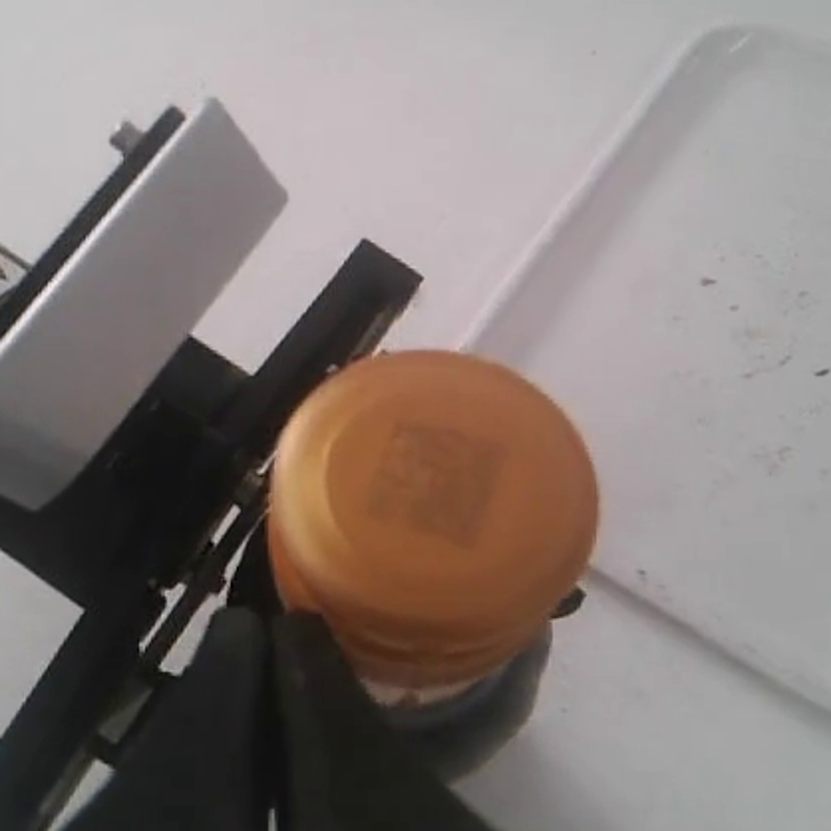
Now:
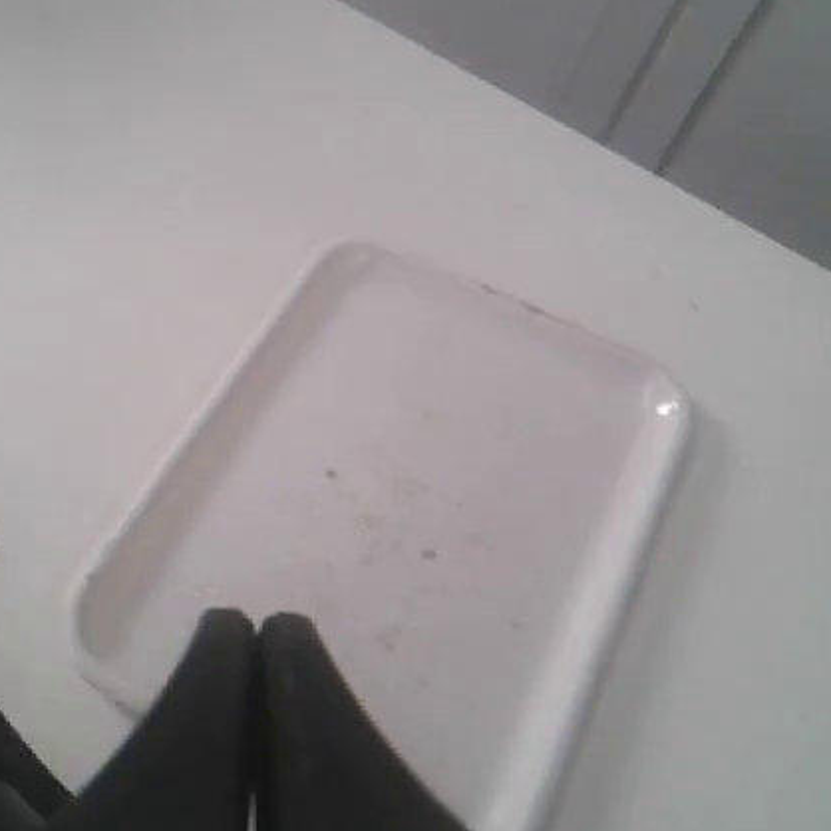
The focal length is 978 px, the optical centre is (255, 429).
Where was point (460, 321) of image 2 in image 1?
out of view
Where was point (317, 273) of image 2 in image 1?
[692, 65]
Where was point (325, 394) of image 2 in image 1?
[699, 197]
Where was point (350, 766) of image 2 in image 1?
on the gripper
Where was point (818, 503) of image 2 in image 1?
out of view
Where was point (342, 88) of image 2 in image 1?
out of view
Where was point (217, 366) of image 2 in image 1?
[575, 166]
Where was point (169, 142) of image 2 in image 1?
out of view
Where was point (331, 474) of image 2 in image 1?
[705, 282]
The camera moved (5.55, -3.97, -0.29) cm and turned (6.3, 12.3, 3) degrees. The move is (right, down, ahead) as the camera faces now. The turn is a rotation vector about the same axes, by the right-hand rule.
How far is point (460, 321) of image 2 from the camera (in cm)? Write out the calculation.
Match in image 1: out of view, so can't triangulate
Depth by eye ≈ 47.9 cm
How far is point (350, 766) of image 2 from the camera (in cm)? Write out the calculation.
Match in image 1: it moves with the camera, so can't triangulate
Depth by eye ≈ 8.3 cm
